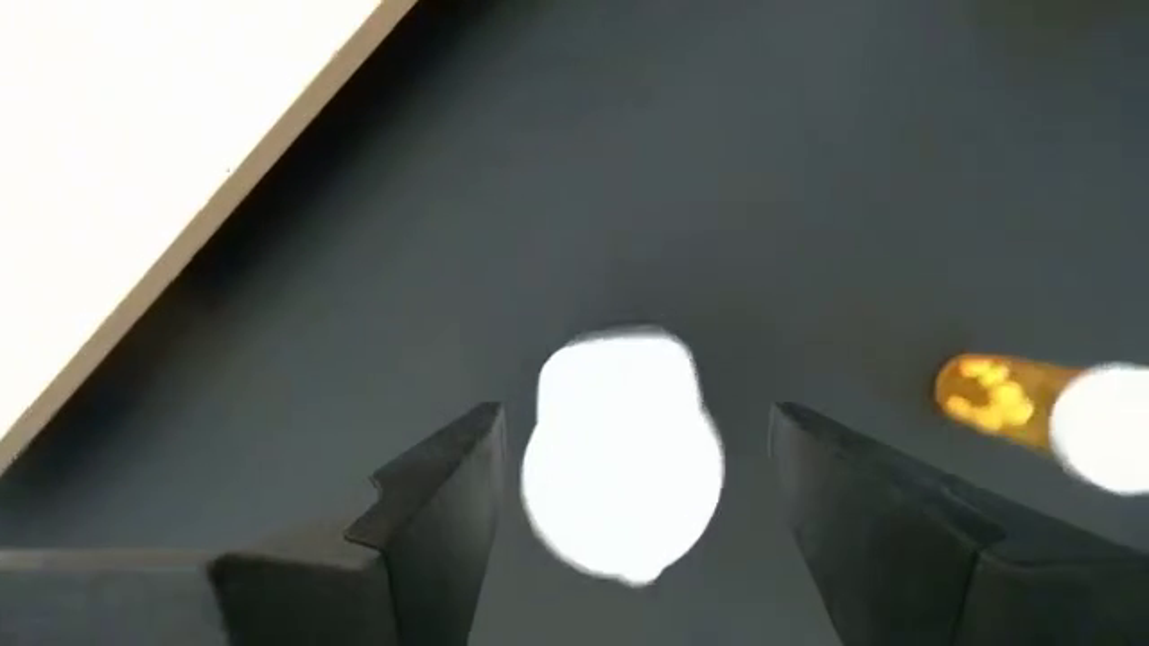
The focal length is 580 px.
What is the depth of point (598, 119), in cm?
19.3
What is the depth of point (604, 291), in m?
0.196
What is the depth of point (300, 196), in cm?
20.1
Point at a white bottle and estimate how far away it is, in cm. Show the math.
Location: (618, 447)
Edges: (532, 435), (724, 472)
Size in the image = √((724 − 532)² + (472 − 435)²) = 196 px
Physical size ≈ 4.1 cm
Depth = focal length × physical size / size in the image = 580 × 4.1 / 196 = 12.1 cm
